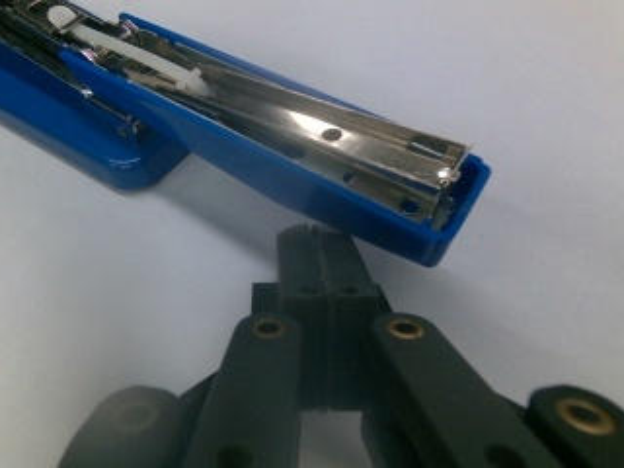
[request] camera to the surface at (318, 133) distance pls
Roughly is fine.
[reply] It's roughly 0.09 m from the lens.
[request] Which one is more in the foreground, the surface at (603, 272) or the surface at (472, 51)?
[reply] That would be the surface at (603, 272).
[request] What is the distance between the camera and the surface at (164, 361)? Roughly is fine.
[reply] Roughly 0.10 m from the viewpoint.
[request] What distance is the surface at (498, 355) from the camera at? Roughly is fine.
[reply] 0.11 m or so.
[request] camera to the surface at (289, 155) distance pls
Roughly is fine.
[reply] Estimated at 0.10 m.
